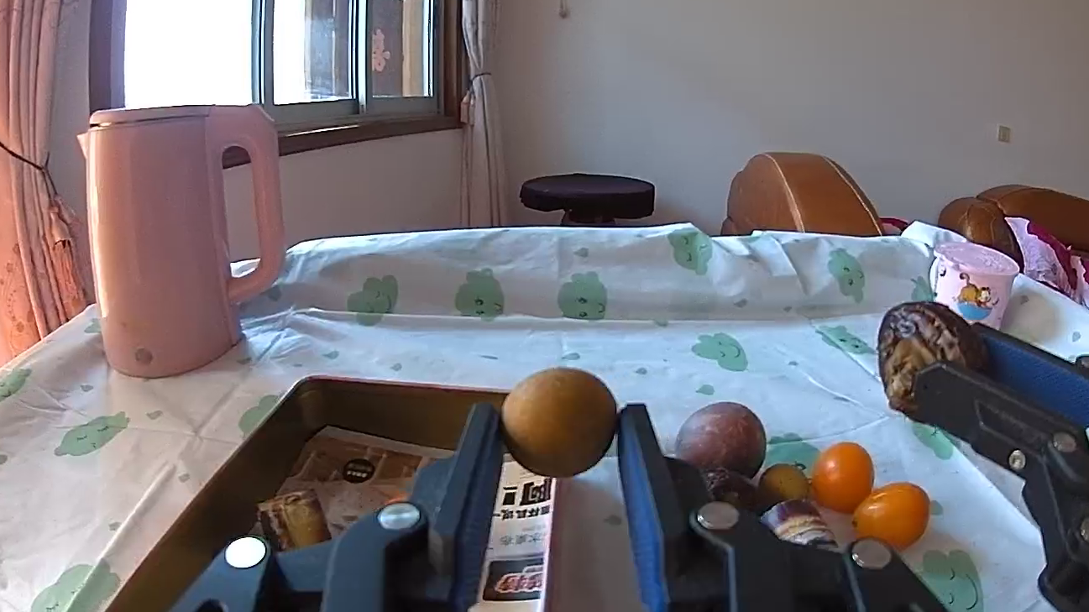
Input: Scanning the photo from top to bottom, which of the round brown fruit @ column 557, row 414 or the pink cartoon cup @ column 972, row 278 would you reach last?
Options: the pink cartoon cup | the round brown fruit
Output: the round brown fruit
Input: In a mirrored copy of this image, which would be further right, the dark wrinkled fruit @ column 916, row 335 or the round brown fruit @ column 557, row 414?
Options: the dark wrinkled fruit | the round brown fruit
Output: the round brown fruit
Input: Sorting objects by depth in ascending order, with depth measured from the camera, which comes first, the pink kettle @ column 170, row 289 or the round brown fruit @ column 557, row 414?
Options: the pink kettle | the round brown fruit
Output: the round brown fruit
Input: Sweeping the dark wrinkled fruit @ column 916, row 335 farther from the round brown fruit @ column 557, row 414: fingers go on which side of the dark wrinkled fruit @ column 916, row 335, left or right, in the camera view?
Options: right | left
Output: left
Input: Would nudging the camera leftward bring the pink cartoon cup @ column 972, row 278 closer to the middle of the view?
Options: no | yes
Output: no
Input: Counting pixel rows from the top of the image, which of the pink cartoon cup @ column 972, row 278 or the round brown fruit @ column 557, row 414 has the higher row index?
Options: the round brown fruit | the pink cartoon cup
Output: the round brown fruit
